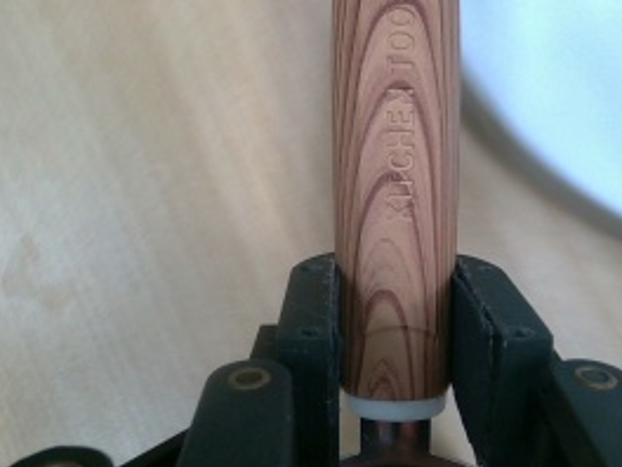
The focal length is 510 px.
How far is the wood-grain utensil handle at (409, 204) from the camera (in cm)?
9.3
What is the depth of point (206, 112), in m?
0.13
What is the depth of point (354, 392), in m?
0.09
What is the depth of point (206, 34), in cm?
13.2
